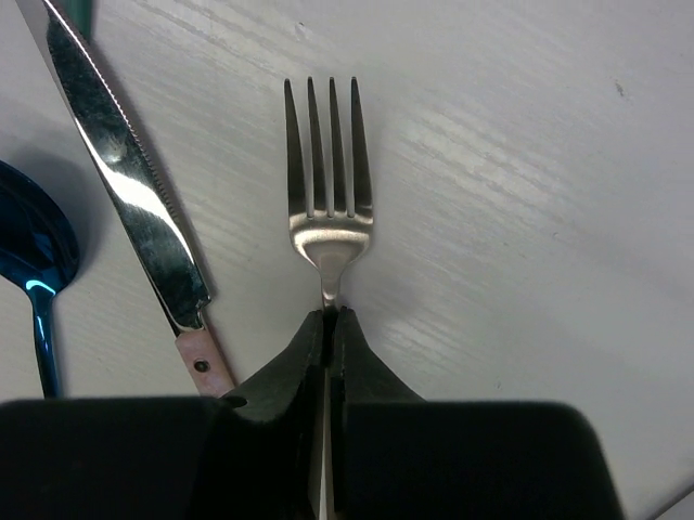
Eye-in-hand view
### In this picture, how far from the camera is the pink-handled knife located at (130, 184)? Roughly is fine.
about 130 mm

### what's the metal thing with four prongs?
it's a fork.

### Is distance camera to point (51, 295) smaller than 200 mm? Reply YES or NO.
YES

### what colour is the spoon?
shiny blue

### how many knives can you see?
there's one knife.

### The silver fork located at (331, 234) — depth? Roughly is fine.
about 134 mm

